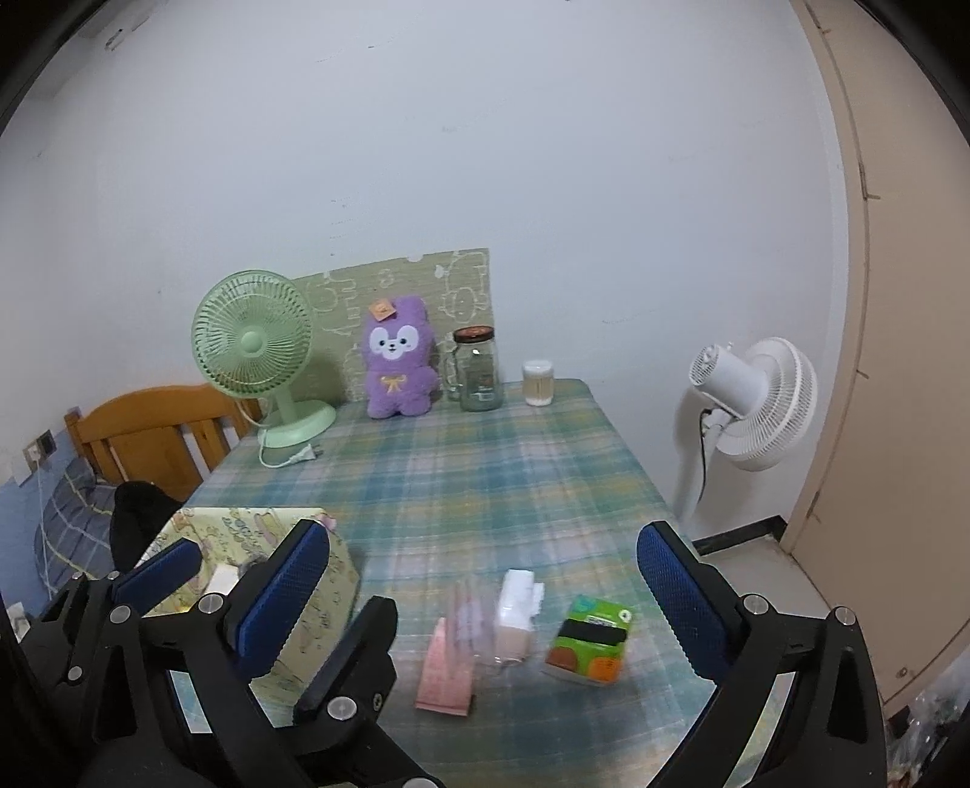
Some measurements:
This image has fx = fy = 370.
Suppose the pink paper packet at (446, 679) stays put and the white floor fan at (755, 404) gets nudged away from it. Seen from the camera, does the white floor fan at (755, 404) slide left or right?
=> Right.
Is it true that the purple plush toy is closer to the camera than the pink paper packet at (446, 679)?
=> No.
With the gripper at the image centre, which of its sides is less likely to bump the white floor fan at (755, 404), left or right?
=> Left.
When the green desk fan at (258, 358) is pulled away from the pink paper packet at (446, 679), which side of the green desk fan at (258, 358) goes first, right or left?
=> Left.
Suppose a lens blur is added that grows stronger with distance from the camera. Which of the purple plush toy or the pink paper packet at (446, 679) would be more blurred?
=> The purple plush toy.
